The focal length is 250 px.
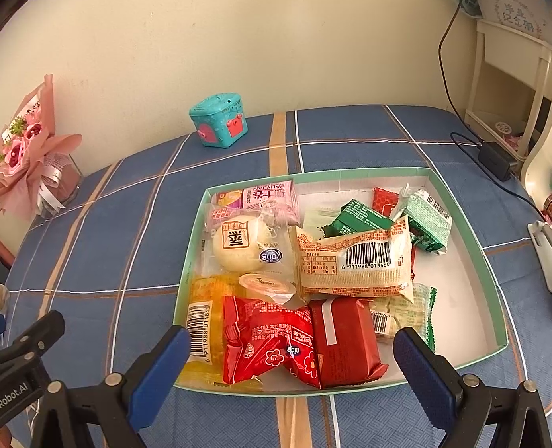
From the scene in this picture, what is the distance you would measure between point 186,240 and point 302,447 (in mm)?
256

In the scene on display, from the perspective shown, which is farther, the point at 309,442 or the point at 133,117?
the point at 133,117

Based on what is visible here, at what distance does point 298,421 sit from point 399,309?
122 mm

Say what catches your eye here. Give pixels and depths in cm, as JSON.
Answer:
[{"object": "beige-and-orange snack packet", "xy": [355, 260], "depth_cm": 15.8}, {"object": "red flowered packet", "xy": [272, 341], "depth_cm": 14.4}]

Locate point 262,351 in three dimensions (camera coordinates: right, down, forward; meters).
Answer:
(-0.009, 0.081, 0.142)

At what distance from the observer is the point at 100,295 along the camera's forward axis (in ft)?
0.86

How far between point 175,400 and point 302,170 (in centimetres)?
31.2

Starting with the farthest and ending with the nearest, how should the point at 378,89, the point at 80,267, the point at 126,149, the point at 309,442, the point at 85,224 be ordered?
the point at 126,149 > the point at 378,89 > the point at 85,224 > the point at 80,267 > the point at 309,442

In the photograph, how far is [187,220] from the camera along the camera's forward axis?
312 mm

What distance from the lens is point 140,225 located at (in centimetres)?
33.1

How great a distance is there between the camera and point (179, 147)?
47.0 centimetres

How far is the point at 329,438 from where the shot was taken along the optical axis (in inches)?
5.09

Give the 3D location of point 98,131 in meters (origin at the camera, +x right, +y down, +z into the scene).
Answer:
(-0.480, -0.267, 0.502)

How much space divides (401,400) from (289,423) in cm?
9.2

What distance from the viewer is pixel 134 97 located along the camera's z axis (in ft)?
1.52

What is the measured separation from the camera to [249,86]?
47.5 centimetres

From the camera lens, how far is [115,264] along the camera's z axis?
29.2 cm

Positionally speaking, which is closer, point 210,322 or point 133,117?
point 210,322
